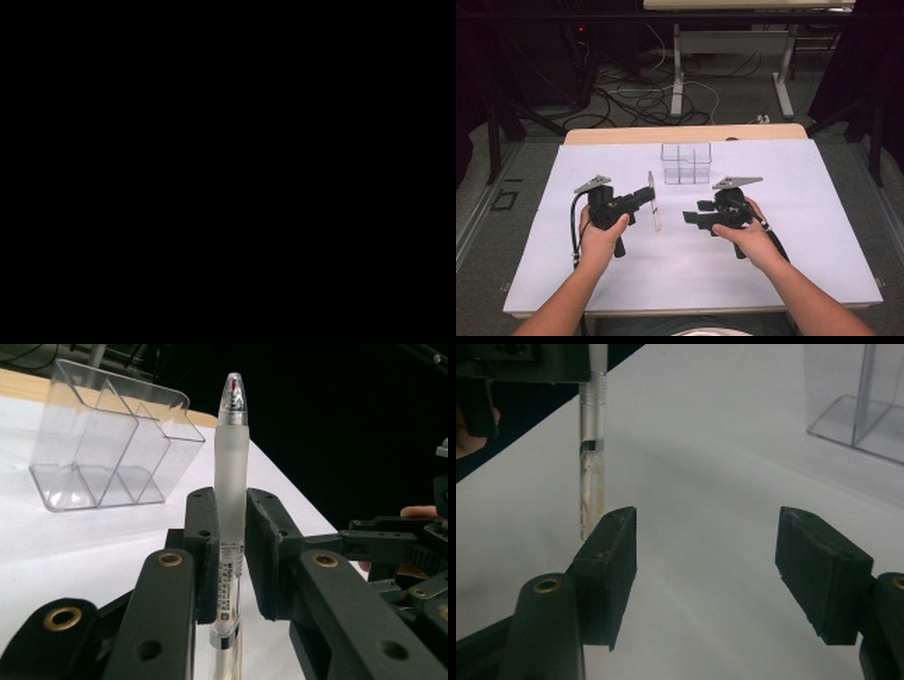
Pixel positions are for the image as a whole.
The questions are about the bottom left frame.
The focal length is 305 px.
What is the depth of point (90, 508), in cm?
27.4
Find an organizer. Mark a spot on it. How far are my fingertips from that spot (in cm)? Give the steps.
Where the fingertips would meet: pixel (237, 517), depth ≈ 11.2 cm
Organizer: pixel (109, 449), depth ≈ 23.2 cm
Ahead = object depth - fingertip depth = 23.2 - 11.2 = 12.0 cm
Right of the fingertips ≈ -8.7 cm
Down from the fingertips ≈ -5.0 cm
Distance = sqrt(ahead^2 + right^2 + down^2) = sqrt(12.0^2 + (-8.7)^2 + (-5.0)^2) = 15.6 cm
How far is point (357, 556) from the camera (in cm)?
20.9
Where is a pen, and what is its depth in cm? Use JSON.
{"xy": [231, 462], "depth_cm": 9.8}
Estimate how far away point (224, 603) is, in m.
0.103
